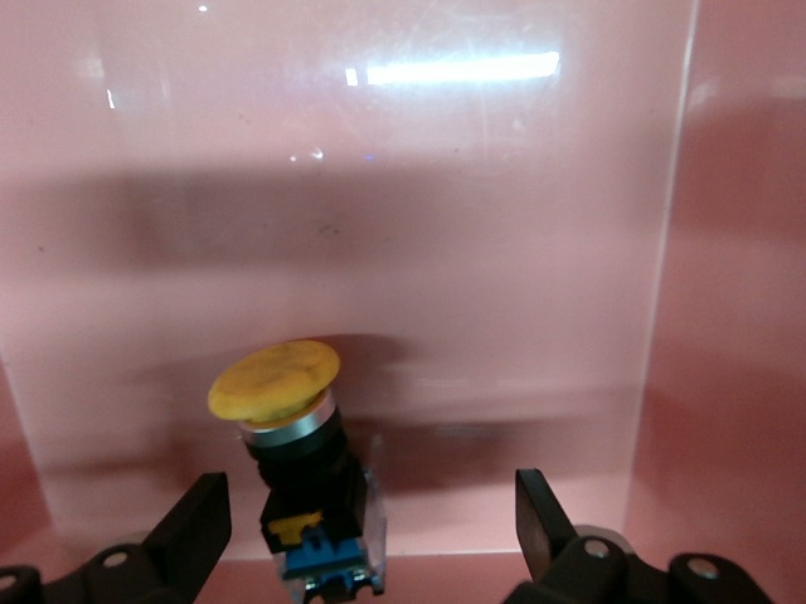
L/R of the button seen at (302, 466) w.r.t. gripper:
left
